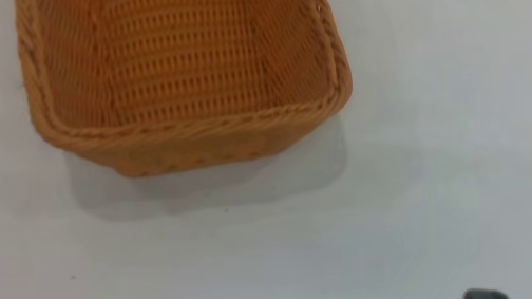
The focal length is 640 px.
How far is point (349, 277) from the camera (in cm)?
43.9
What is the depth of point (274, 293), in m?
0.429
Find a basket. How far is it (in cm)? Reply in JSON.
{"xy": [182, 49], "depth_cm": 51.9}
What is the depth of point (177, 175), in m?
0.467
